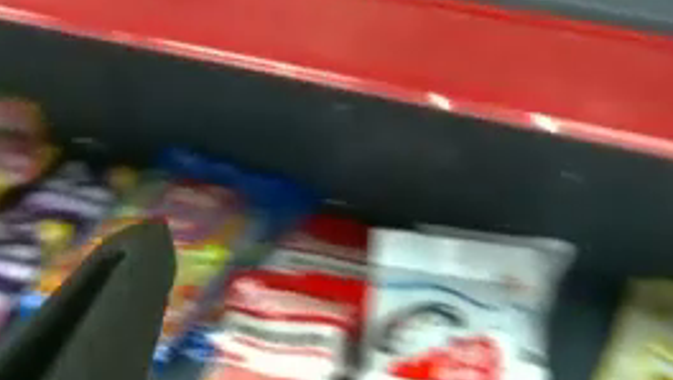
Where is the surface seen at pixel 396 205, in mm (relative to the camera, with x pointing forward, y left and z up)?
(836, -63, -17)

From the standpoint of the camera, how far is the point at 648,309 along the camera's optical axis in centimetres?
71.1

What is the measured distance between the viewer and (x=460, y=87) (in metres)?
0.313

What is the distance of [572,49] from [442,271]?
1.452 ft

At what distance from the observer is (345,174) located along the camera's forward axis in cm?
84.2

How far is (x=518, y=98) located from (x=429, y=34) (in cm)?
4.0

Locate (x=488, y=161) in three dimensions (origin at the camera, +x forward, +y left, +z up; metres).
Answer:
(0.753, -0.139, 0.024)

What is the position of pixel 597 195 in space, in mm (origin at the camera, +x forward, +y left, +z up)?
(725, -232, -5)

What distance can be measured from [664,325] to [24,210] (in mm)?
637

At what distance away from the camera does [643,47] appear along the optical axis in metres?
0.281

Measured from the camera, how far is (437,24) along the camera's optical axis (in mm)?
312

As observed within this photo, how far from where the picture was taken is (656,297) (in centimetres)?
72.4

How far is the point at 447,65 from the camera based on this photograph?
314mm

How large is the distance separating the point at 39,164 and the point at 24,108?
8.2 cm

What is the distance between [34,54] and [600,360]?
658 mm

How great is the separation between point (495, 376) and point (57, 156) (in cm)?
58.0

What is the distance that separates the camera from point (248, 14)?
0.347 m

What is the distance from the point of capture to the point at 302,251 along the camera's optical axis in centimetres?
80.8
